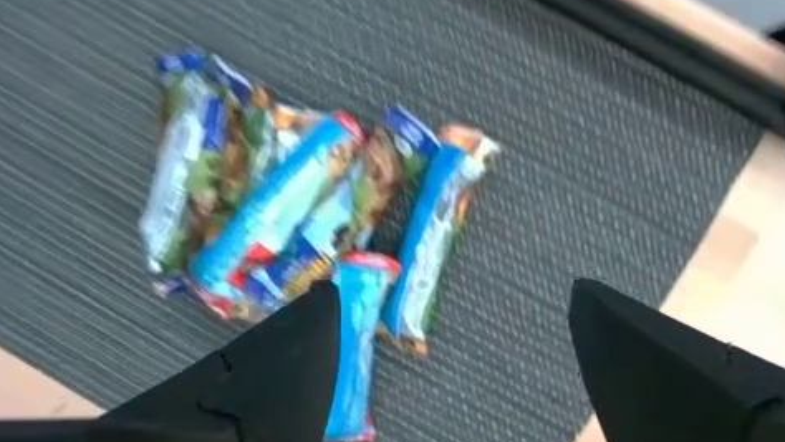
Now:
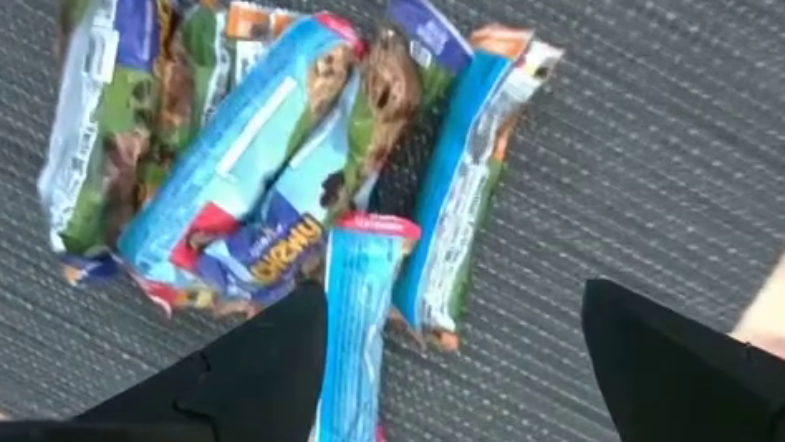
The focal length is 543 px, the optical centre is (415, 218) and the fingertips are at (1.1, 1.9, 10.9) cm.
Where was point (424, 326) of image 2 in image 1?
[403, 337]
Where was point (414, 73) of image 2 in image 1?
[398, 160]
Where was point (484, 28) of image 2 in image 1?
[450, 125]
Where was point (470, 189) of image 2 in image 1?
[436, 238]
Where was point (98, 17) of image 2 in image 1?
[188, 115]
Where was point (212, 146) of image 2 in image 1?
[258, 203]
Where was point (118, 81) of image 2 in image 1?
[201, 159]
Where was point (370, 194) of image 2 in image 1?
[367, 241]
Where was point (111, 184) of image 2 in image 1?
[190, 227]
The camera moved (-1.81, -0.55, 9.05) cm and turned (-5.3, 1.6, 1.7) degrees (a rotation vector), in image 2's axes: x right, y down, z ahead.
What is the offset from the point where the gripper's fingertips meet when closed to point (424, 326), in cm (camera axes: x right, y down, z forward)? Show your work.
Same point in image 1: (403, 337)
Lens distortion: small
With the camera's turn undone = (403, 337) rotated by (5.3, -1.6, -1.7) degrees = (391, 286)
Parallax in y = 286 - 326 = -40 px
Pixels from centre = 286 - 218 = 68 px
Depth = (focal length * move down - pixels from centre * move ahead) / parallax = (543 * (-0.55) - 68 * 9.05) / (-40) = (-298.65 - 615.4) / (-40) = -914.05 / (-40) = 22.9 cm
Right of the camera = (x - centre x) * depth / focal length = (424 - 415) * 22.9 / 543 = 0.4 cm
Down from the camera = (y - centre y) * depth / focal length = (326 - 218) * 22.9 / 543 = 4.6 cm
Offset = (right, down, depth) - fingertips = (0.4, 4.6, 22.9) - (1.1, 1.9, 10.9) = (-0.7, 2.7, 12.0) cm
Between the fingers? no
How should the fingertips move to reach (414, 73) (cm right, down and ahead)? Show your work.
Same point in image 1: (398, 160)
Lens distortion: small
With the camera's turn undone = (398, 160) rotated by (5.3, -1.6, -1.7) degrees = (380, 109)
Parallax in y = 109 - 73 = 36 px
Pixels from centre = 109 - 218 = -109 px
Depth = (focal length * move down - pixels from centre * move ahead) / parallax = (543 * (-0.55) - (-109) * 9.05) / 36 = (-298.65 - (-986.45)) / 36 = 687.8 / 36 = 19.1 cm
Right of the camera = (x - centre x) * depth / focal length = (414 - 415) * 19.1 / 543 = 0.0 cm
Down from the camera = (y - centre y) * depth / focal length = (73 - 218) * 19.1 / 543 = -5.1 cm
Offset = (right, down, depth) - fingertips = (0.0, -5.1, 19.1) - (1.1, 1.9, 10.9) = (-1.1, -7.0, 8.2) cm
Between the fingers? no
